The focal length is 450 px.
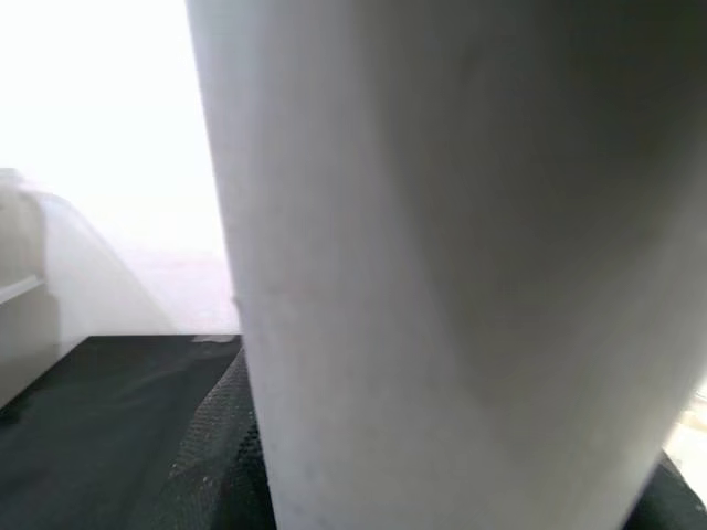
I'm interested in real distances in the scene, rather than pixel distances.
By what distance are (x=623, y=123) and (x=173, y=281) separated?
0.623 m

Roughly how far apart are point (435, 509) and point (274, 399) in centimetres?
2.8

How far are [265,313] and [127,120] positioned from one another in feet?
1.930

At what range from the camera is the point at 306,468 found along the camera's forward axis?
2.58 inches

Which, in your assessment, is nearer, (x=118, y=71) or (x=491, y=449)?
(x=491, y=449)

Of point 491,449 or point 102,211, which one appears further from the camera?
point 102,211

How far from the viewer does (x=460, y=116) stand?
0.149 feet

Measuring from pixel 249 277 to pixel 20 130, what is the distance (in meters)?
0.649

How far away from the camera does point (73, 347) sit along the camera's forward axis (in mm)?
621

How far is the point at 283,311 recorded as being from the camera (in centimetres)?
5.7

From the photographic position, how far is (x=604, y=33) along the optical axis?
1.62 inches

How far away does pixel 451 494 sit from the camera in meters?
0.063

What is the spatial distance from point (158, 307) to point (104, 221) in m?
0.132

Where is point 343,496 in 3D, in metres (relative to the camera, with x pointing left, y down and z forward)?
(0.002, 0.034, 0.065)

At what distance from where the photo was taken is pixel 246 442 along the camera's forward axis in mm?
68

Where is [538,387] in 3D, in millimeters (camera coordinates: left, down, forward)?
(-22, 15, 55)

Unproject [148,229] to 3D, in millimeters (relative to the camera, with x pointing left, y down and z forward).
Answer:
(270, -42, 584)

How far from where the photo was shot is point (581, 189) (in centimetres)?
4.6

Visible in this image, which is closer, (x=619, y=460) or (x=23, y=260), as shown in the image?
(x=619, y=460)

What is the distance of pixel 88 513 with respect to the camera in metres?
0.356

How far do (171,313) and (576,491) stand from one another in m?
0.620
